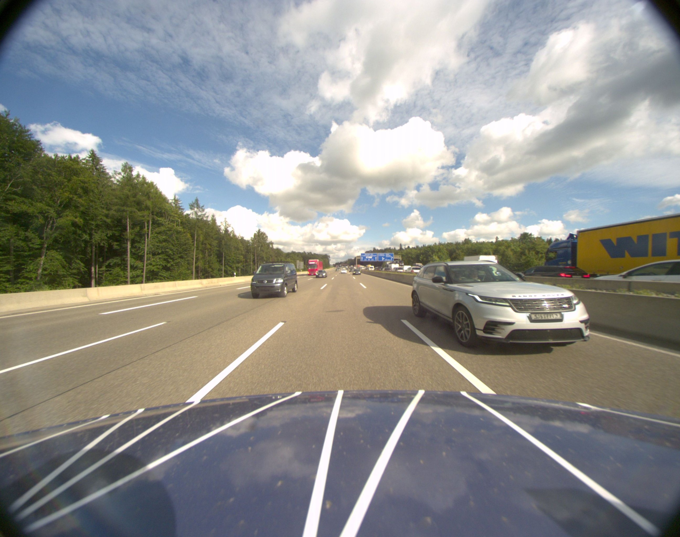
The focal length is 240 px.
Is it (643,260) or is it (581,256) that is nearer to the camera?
(643,260)

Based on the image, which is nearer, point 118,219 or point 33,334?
point 33,334

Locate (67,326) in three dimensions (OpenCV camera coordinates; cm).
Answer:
(-899, 183, 785)

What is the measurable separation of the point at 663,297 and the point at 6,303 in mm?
22193

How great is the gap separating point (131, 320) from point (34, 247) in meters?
47.0

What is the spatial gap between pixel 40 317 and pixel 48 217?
4271cm

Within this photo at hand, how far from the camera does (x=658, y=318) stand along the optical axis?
4647 mm

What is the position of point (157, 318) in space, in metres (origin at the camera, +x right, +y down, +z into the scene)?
(-6.82, 1.76, 8.86)

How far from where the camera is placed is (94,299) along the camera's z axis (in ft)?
45.0

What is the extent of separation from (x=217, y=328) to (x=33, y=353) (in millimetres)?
3578

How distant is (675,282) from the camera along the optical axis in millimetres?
6410

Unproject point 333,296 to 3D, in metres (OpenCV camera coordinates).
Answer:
(-0.45, 1.52, 14.55)

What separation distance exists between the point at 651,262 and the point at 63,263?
58646mm

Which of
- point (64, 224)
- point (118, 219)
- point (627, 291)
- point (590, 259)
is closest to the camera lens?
point (627, 291)

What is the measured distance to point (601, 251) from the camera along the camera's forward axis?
591 inches

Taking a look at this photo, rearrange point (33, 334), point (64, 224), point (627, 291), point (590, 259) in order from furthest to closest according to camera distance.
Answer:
1. point (64, 224)
2. point (590, 259)
3. point (33, 334)
4. point (627, 291)

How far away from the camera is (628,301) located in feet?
17.4

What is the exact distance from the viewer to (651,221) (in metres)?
12.6

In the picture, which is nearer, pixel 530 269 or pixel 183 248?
pixel 530 269

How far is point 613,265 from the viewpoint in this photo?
1435 centimetres

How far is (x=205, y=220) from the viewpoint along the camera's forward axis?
2704 inches

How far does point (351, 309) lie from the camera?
9605 mm

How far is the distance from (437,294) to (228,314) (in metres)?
7.63
